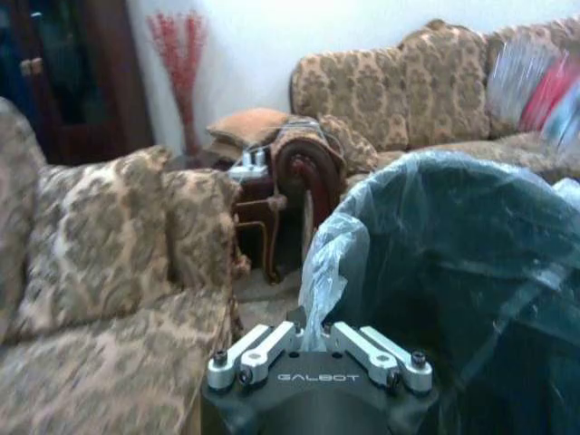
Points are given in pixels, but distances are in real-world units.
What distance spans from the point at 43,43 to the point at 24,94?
287mm

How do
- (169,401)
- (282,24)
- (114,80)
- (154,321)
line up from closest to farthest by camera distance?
(169,401), (154,321), (114,80), (282,24)

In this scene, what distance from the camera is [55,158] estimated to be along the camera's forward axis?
1.907 m

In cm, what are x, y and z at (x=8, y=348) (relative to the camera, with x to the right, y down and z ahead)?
(-76.6, 26.2, 78.6)

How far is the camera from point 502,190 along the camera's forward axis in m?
0.215

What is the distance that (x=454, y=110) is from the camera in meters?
1.890

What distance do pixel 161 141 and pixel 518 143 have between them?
7.989ft

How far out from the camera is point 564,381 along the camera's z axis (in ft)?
0.665

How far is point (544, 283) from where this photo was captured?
0.212 meters

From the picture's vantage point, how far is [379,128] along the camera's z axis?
191.5 cm

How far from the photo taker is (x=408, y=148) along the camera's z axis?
1.941 metres

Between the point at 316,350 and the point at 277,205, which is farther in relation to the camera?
the point at 277,205

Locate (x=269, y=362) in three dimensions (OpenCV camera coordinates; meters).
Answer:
(-0.011, 0.049, 0.134)

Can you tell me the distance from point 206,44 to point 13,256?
164.7 centimetres

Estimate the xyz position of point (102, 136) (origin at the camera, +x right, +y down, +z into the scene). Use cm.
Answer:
(-125.5, -40.6, 192.3)

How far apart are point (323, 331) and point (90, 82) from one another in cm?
222.8

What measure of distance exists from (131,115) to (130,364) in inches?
68.54

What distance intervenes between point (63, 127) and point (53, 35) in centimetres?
40.8

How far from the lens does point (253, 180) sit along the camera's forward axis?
155.4 cm

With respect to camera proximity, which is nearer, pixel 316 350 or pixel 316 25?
pixel 316 350

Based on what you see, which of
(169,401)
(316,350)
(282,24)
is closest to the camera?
(316,350)

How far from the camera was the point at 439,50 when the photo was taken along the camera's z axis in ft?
6.126

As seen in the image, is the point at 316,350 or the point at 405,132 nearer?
the point at 316,350
